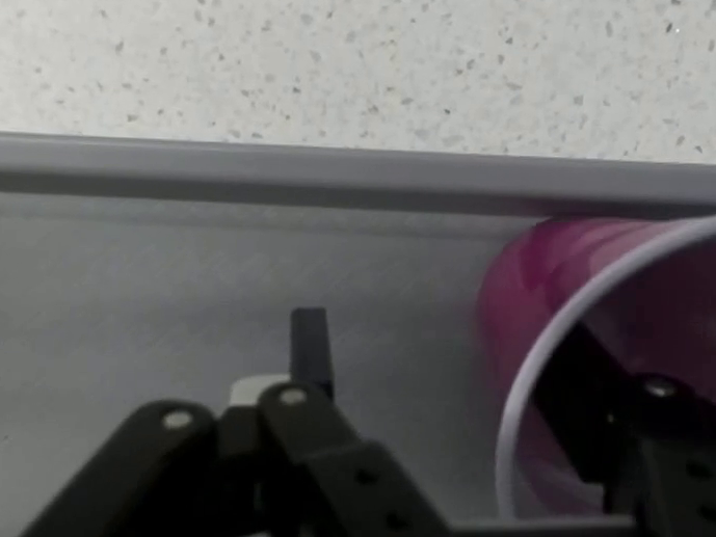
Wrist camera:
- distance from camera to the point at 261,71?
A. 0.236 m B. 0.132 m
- A
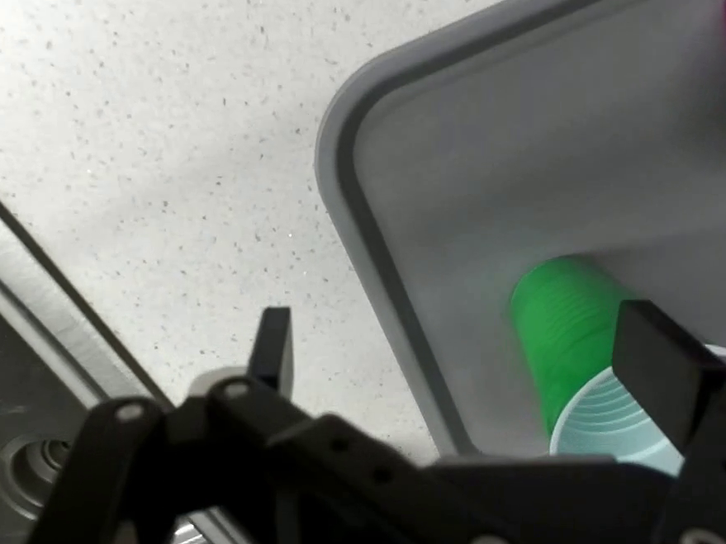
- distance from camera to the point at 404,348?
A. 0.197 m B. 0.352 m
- B
